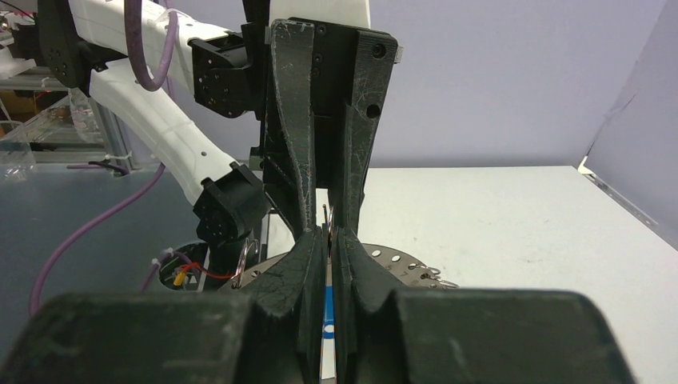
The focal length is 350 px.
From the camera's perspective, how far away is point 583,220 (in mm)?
652

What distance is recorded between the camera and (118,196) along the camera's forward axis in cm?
62.5

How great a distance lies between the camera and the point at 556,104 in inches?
29.13

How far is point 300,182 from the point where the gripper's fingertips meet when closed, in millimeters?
31

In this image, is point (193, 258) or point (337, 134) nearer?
point (337, 134)

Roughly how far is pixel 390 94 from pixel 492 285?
1.308 feet

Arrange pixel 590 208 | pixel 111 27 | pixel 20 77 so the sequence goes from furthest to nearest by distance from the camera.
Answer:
pixel 20 77, pixel 590 208, pixel 111 27

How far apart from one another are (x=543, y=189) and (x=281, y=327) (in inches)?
32.11

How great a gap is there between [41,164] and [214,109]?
2.016 ft

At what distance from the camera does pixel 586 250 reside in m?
0.582

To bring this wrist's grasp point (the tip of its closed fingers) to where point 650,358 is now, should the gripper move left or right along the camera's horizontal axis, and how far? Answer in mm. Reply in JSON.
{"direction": "right", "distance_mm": 393}

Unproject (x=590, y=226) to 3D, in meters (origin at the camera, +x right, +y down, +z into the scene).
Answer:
(0.472, 0.064, 0.638)

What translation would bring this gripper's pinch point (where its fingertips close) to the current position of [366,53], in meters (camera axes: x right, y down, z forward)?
(0.019, -0.090, 0.031)

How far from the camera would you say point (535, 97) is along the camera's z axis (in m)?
0.724

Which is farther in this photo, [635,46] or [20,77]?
[20,77]

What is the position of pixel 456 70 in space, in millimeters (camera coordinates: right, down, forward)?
(233, -237, 674)

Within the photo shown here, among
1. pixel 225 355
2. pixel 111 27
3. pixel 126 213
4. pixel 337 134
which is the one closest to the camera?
pixel 225 355

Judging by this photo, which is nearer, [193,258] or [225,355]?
[225,355]

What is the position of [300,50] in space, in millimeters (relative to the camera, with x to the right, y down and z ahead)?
(-18, -71, 175)

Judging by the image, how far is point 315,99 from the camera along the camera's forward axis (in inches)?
7.75

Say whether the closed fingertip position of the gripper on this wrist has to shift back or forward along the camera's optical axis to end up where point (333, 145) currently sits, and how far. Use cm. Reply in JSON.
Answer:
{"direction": "forward", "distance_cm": 5.5}

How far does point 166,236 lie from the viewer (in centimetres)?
54.8

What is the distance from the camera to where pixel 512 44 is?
2.144 feet

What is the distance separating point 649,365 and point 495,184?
393mm

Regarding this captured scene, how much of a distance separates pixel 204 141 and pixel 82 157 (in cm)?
46.7

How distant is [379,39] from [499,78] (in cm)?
61.3

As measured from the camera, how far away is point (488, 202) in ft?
2.239
